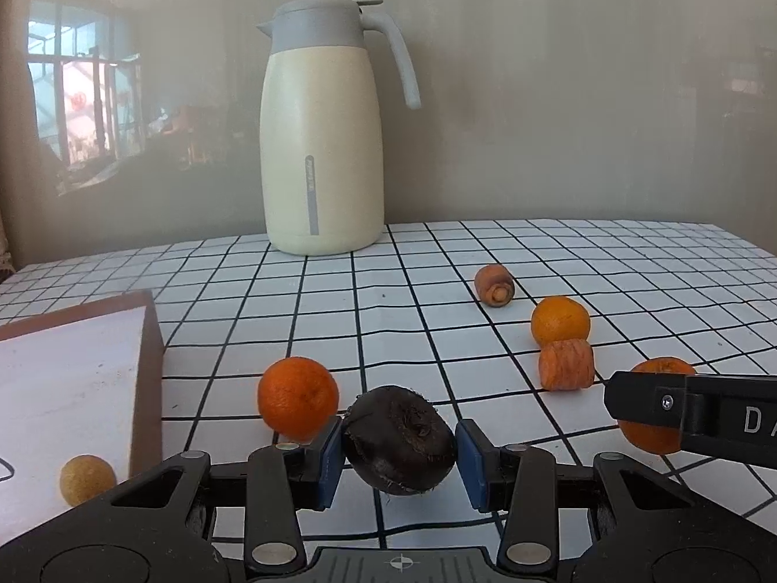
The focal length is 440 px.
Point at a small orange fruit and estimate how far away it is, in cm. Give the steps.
Pixel: (297, 393)
Edge pixels: (269, 426), (324, 367)
Apparent size = √((324 − 269)² + (426 − 367)²) = 81 px
Actual size ≈ 3.8 cm
Depth = focal length × actual size / apparent size = 440 × 3.8 / 81 = 20.6 cm
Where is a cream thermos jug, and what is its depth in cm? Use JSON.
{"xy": [320, 107], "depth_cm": 37.4}
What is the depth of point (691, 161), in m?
0.573
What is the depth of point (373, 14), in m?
0.363
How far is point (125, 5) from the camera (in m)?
0.379
